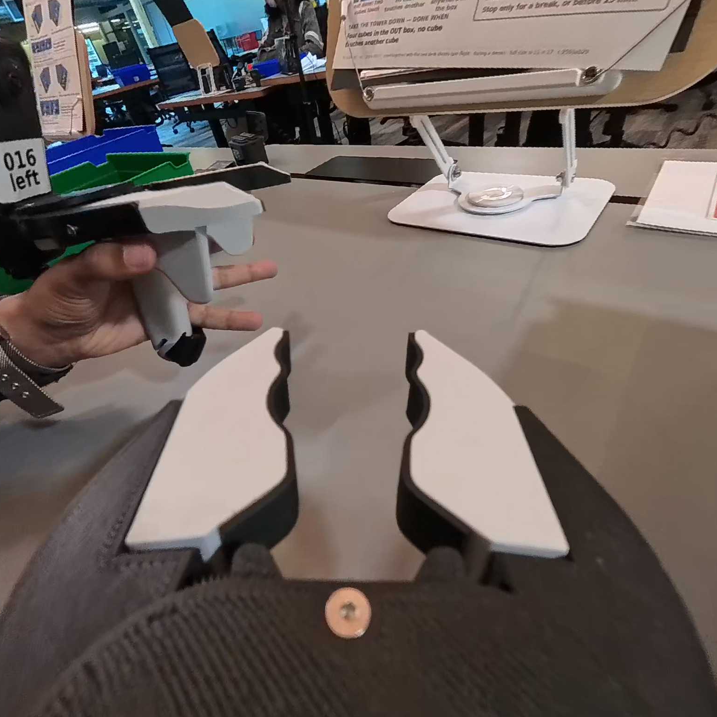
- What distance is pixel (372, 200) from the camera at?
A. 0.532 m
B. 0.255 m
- A.
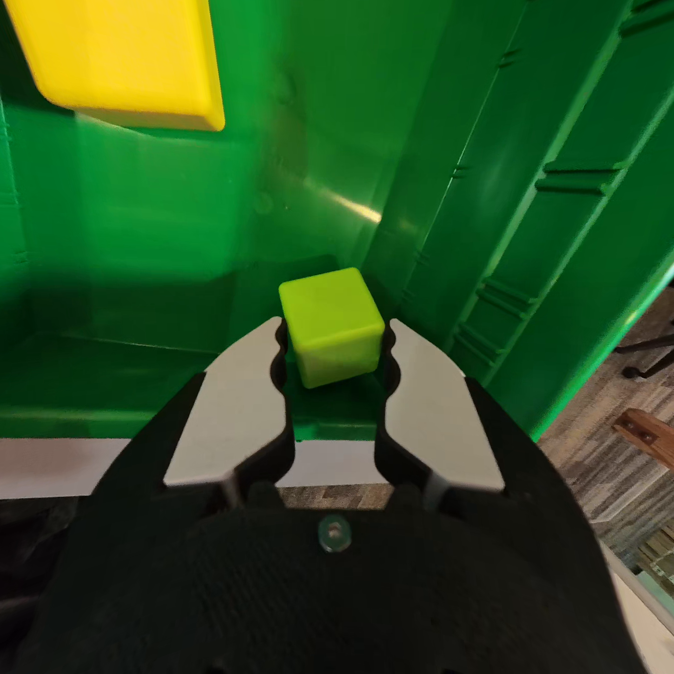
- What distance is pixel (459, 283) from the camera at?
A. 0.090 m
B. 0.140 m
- B.
